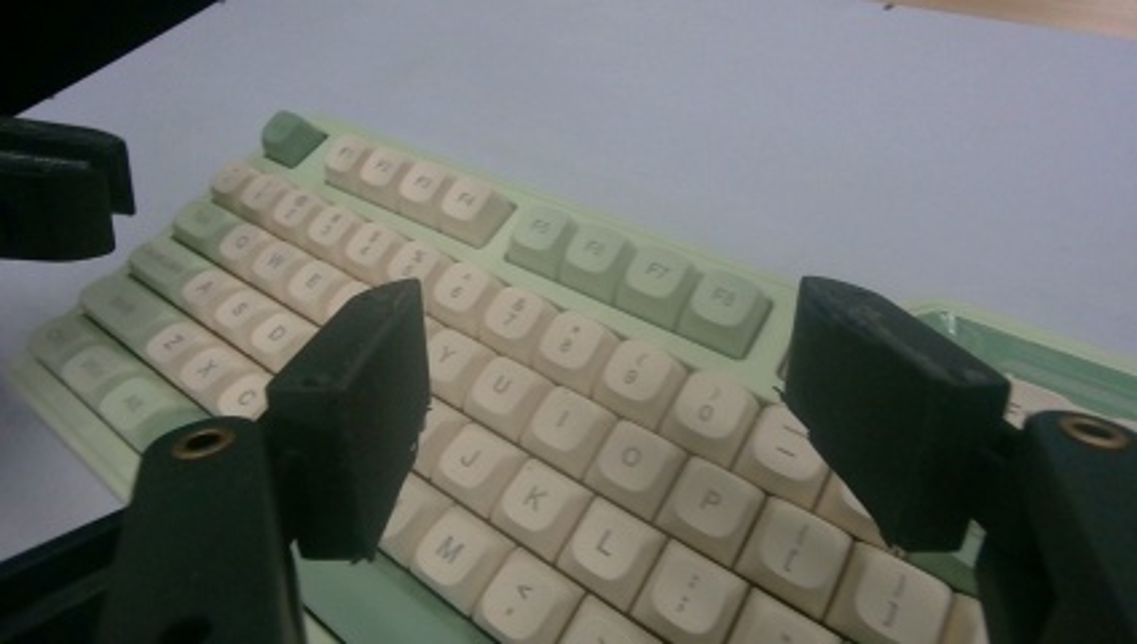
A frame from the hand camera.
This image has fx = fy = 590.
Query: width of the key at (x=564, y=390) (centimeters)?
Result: A grasp on the key at (x=564, y=390) requires a jaw opening of about 1.6 cm.
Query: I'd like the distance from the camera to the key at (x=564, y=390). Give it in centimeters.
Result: The z-distance from the camera to the key at (x=564, y=390) is 14.3 cm.
